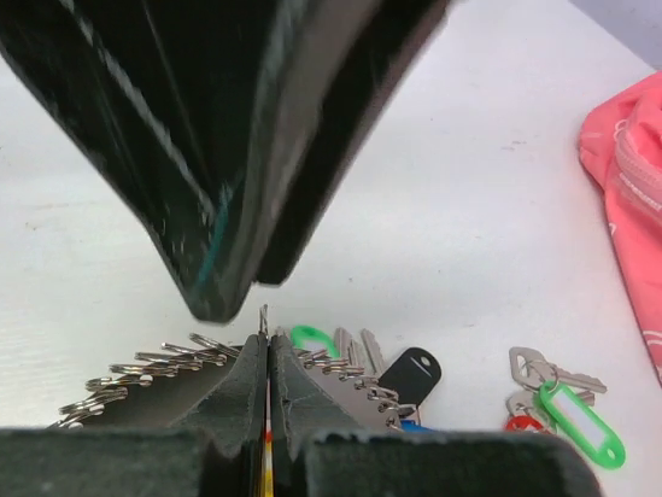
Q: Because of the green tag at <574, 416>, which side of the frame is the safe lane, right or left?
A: left
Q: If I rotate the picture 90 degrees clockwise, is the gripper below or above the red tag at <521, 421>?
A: above
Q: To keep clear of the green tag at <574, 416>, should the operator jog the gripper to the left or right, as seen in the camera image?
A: left
